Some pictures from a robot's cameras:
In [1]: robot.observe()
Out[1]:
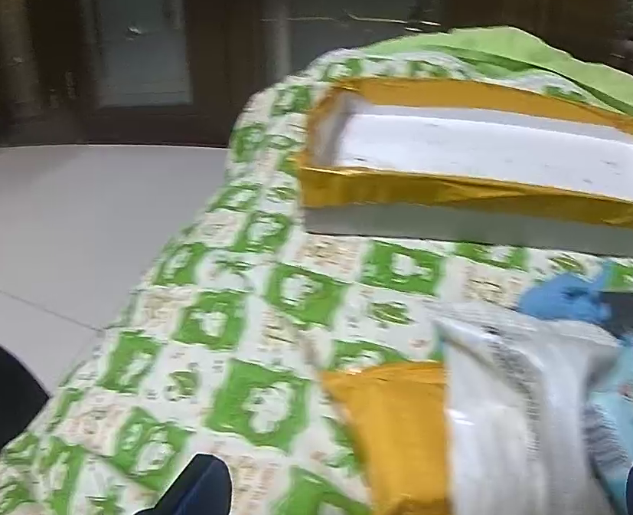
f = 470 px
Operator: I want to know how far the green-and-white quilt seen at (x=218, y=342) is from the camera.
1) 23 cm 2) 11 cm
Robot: 1
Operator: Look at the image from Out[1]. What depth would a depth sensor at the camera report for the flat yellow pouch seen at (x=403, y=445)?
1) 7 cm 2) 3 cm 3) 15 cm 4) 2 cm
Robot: 3
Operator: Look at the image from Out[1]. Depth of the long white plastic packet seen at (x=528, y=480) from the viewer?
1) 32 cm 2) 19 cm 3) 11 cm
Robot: 3
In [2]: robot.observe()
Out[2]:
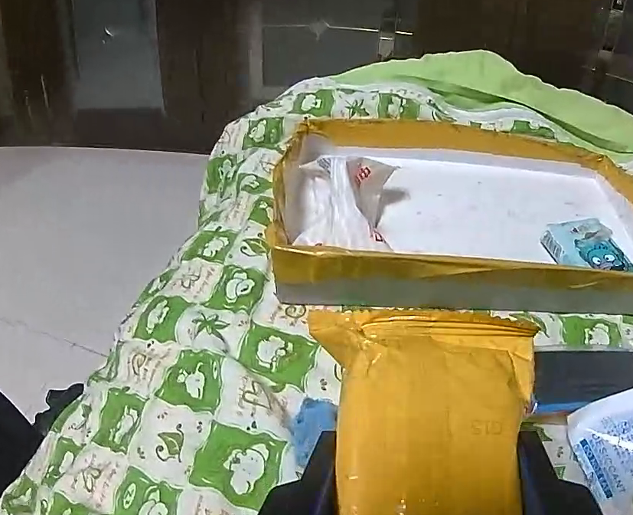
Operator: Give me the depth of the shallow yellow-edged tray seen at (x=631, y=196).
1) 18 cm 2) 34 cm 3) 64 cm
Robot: 2
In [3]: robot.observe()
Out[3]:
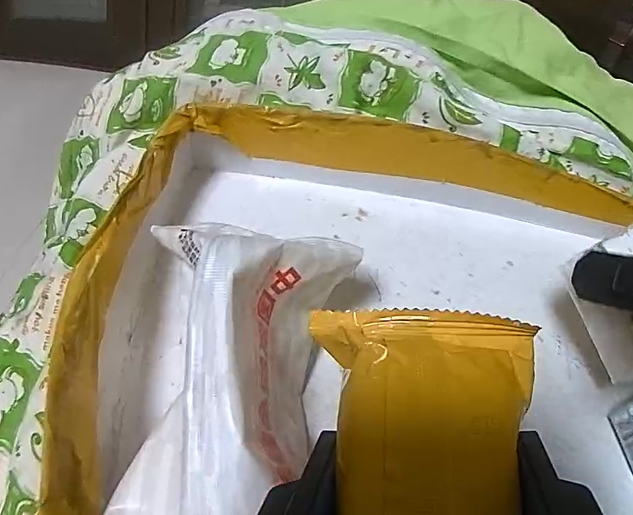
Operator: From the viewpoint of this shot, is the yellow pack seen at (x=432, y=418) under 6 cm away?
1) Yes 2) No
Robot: 2
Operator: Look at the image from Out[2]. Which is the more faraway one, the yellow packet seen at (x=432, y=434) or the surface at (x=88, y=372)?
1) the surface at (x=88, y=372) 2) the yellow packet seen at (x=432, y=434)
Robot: 1
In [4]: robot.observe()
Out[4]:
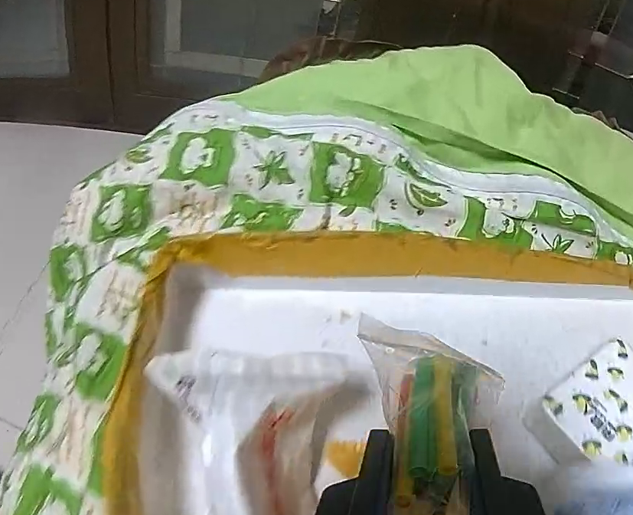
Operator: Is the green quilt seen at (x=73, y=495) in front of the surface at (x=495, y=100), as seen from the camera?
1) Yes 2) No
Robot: 1
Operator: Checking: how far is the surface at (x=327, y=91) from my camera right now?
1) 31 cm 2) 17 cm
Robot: 1
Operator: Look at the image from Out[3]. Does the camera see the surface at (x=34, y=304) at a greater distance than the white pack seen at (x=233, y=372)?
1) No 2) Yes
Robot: 2
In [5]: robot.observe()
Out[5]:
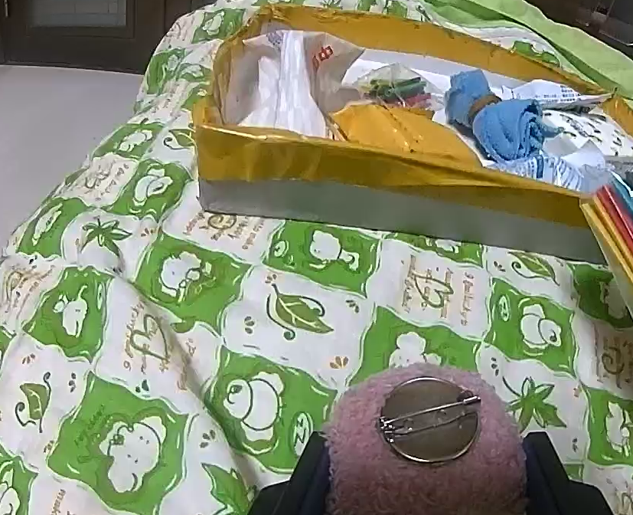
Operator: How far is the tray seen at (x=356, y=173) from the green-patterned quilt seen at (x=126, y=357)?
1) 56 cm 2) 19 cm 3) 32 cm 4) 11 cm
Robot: 4
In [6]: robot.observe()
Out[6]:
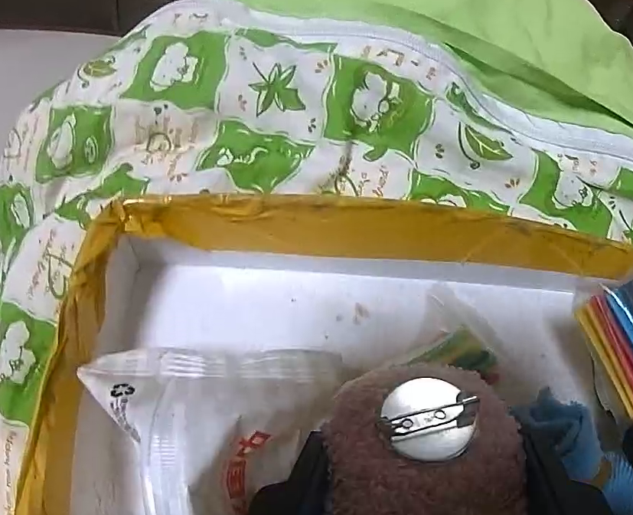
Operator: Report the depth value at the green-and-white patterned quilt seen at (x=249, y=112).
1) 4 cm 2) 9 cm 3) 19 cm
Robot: 3
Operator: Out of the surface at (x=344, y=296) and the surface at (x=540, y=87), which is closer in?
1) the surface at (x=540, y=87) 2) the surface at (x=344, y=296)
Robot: 2
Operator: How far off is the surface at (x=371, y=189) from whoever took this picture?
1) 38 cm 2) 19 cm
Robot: 2
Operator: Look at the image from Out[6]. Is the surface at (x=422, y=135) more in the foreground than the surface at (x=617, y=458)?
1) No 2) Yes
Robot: 1
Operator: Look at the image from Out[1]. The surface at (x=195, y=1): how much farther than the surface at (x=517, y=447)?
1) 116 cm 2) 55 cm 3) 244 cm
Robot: 1
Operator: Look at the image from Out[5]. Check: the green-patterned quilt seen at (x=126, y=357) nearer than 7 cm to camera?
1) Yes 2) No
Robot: 2
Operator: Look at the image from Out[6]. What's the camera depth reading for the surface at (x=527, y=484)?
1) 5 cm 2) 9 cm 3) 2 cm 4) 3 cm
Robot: 2
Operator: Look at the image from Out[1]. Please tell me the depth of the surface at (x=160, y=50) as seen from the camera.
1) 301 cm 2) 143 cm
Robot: 2
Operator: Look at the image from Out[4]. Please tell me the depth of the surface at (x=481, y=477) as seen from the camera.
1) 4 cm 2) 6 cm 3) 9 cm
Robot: 3
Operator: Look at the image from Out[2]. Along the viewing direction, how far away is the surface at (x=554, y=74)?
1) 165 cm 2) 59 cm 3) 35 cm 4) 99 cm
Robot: 4
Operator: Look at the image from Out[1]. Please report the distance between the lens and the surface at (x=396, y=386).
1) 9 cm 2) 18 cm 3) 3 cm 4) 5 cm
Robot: 2
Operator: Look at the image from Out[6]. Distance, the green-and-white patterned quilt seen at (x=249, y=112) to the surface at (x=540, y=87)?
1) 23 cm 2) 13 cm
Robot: 2
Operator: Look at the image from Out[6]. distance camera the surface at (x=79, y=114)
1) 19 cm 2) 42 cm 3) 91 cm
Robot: 1
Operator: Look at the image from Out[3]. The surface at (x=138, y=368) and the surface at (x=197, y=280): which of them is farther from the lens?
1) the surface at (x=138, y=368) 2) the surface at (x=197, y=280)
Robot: 1
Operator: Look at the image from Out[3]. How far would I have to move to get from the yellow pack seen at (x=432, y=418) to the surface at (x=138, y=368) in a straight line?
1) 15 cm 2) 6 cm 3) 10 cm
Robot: 3
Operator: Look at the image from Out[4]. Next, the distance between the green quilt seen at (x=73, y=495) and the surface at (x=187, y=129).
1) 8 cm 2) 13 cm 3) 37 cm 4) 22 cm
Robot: 4
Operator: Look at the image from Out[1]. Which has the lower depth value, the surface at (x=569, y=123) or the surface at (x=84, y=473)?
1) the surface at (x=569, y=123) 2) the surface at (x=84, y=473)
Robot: 2
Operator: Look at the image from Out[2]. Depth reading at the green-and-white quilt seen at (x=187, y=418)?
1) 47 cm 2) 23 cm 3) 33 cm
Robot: 2
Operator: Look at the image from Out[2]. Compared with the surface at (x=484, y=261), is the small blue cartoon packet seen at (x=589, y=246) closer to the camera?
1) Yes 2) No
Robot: 2
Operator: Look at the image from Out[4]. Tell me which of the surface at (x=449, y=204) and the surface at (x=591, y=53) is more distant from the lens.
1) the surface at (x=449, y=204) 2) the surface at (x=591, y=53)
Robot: 2
